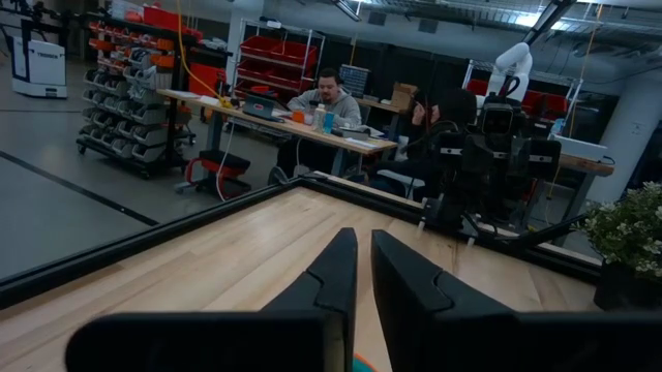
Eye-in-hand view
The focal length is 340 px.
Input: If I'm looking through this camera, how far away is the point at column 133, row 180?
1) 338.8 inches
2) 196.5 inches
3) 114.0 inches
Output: 3)
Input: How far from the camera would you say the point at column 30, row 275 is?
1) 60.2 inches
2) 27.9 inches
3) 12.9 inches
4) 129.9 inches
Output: 3)
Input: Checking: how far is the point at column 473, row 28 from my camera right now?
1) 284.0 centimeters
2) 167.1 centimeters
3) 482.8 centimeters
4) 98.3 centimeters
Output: 3)
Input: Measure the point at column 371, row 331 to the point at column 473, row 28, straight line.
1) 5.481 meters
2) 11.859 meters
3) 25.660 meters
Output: 1)
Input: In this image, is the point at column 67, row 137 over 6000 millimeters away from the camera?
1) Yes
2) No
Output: 2)
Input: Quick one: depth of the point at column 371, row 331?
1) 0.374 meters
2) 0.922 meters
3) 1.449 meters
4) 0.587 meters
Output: 1)
